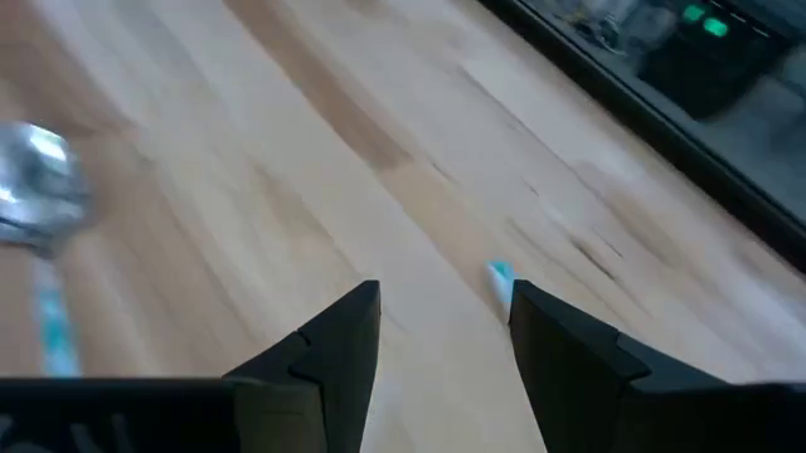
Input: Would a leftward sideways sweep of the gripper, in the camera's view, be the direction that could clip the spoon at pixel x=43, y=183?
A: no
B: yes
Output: B: yes
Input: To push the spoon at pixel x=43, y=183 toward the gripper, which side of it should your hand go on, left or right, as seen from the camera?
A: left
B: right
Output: A: left
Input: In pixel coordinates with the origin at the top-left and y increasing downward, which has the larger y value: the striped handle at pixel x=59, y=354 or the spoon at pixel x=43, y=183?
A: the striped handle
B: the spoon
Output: A: the striped handle
